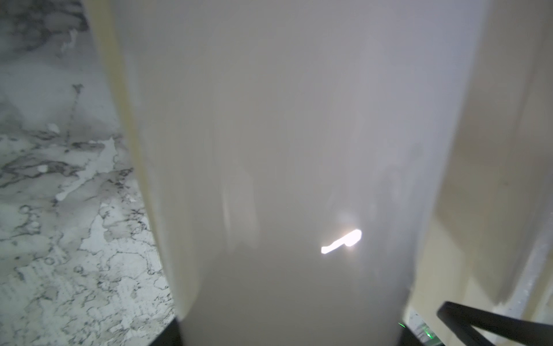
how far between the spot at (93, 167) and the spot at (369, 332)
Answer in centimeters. 16cm
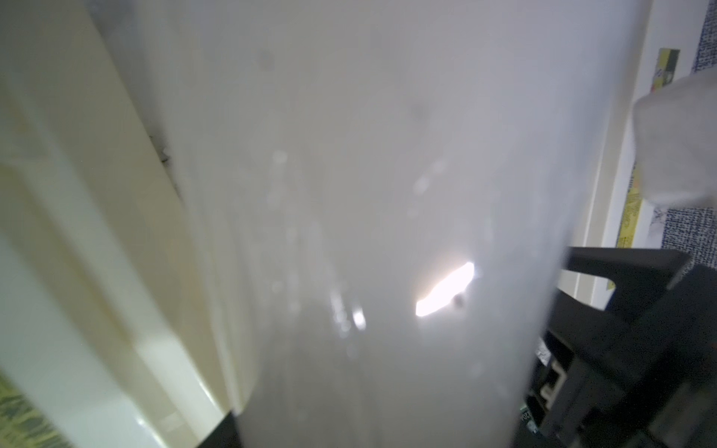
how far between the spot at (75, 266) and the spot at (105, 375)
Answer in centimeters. 4cm
